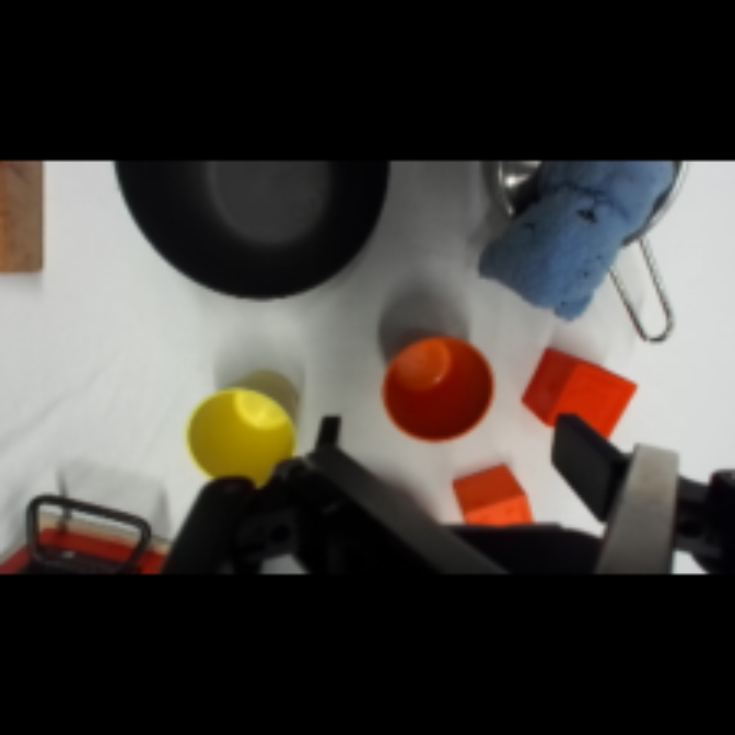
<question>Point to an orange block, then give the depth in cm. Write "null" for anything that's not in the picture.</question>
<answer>(490, 493), 35 cm</answer>
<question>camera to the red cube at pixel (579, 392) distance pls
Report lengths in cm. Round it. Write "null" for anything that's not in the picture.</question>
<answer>Maybe 31 cm.</answer>
